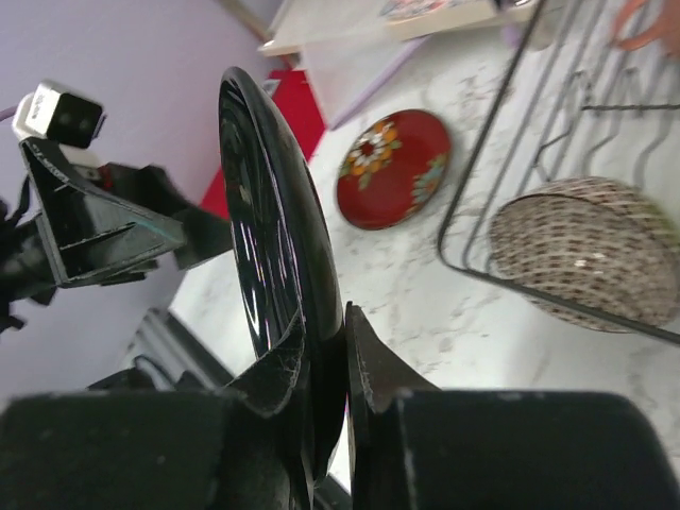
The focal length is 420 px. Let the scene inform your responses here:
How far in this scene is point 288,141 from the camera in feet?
0.373

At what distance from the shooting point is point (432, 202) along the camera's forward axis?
453 mm

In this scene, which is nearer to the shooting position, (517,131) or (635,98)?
(635,98)

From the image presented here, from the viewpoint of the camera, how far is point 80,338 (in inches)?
28.38

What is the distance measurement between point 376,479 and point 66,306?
2.593ft

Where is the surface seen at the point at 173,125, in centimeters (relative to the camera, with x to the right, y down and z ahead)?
(-28.5, -22.6, 71.7)

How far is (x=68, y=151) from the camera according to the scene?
0.319 metres

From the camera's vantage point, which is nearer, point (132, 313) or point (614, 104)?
point (614, 104)

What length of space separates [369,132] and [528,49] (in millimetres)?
199

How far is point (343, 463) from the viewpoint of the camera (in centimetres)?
41.0

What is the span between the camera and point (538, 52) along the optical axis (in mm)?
435

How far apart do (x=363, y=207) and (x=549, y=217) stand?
0.273m

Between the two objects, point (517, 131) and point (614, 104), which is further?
point (517, 131)

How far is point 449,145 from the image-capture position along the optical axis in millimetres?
443

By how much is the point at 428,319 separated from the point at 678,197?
0.221 meters

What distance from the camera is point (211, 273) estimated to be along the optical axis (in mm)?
689

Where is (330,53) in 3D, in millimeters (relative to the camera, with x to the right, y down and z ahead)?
(-10, -286, 585)
